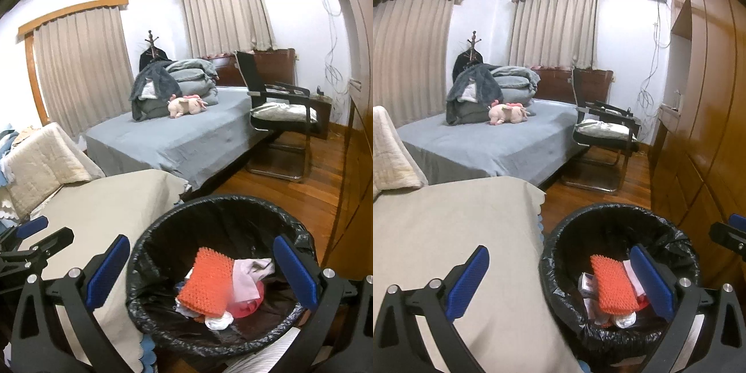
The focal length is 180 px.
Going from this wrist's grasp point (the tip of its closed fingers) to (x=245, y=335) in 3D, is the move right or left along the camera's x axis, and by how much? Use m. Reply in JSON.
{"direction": "right", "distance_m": 0.079}

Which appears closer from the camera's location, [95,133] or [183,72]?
[183,72]

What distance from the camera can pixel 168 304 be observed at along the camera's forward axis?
1.029 feet

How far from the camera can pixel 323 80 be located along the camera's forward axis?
133.3 centimetres

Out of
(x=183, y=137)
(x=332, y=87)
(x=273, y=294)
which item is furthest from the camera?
(x=332, y=87)

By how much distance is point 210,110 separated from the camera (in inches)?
50.57

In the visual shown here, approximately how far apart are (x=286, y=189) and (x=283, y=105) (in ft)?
2.053

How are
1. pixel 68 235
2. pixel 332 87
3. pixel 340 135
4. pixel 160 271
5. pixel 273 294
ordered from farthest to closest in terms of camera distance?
pixel 340 135, pixel 332 87, pixel 160 271, pixel 273 294, pixel 68 235

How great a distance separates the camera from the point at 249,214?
376mm

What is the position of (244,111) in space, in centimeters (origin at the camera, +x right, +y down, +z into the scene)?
(43.6, -58.0, 121.4)

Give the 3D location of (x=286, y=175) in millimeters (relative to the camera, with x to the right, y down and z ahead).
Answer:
(735, -85, 1159)

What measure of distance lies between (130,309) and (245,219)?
0.305m

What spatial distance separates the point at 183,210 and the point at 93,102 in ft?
8.640

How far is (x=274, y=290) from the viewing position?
0.842 ft

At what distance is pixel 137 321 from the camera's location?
0.205m

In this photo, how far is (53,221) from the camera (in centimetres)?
51.0

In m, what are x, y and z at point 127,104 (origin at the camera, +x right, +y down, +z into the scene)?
(-0.997, -1.343, 2.574)

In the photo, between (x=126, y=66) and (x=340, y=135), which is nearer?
(x=340, y=135)

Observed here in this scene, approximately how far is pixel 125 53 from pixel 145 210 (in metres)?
2.935

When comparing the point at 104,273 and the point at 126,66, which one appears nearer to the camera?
the point at 104,273

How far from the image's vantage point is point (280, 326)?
157mm

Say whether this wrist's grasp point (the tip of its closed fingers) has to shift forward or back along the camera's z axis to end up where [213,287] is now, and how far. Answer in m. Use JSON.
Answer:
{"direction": "forward", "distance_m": 0.174}

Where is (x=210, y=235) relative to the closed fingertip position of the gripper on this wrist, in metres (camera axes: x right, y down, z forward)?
(0.046, 0.081, 0.285)

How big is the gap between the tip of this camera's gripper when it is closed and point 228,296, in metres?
0.247

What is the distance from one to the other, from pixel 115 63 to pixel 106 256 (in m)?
3.049

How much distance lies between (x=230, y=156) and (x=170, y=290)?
1000 mm

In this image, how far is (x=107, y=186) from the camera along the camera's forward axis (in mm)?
594
